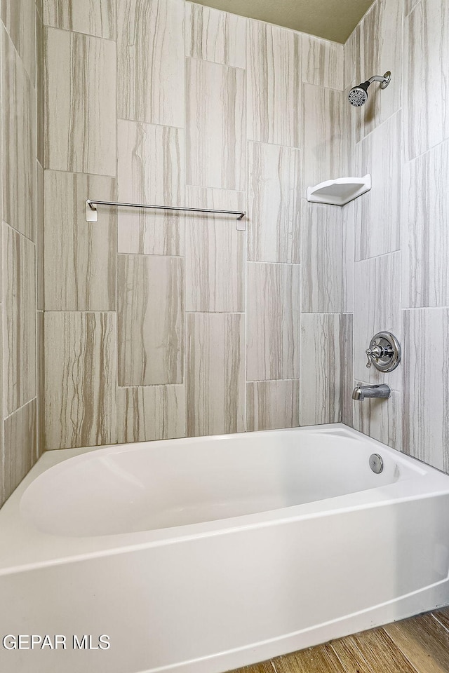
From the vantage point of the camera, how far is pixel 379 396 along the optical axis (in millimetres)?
1585

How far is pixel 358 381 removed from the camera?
71.5 inches

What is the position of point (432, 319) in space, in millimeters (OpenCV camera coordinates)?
(820, -68, 1371)

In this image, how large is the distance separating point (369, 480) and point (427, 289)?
87 cm

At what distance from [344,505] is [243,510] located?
72 cm

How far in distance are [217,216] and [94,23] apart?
964 millimetres

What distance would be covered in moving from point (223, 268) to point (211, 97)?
831 mm

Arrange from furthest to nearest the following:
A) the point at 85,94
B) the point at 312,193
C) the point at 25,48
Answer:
the point at 312,193, the point at 85,94, the point at 25,48

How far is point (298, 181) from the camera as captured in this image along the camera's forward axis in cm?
184

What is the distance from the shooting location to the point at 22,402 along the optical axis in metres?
1.25

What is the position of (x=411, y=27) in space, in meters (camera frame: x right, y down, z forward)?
(0.78, -1.29, 1.45)

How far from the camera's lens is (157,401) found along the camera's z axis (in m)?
1.67

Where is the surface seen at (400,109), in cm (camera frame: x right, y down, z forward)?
(77, -99, 152)

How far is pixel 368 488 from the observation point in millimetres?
1577

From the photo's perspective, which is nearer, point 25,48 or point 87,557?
point 87,557

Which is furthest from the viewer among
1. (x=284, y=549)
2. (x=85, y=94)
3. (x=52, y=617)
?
(x=85, y=94)

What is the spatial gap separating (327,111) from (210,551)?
2.13 metres

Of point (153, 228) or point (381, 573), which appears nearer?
point (381, 573)

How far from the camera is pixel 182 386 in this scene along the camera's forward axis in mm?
1706

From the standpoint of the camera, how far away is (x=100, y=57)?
5.03 feet

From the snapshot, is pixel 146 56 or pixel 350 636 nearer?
pixel 350 636

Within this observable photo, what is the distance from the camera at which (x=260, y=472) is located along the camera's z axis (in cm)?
173

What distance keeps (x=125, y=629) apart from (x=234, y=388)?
1058 millimetres
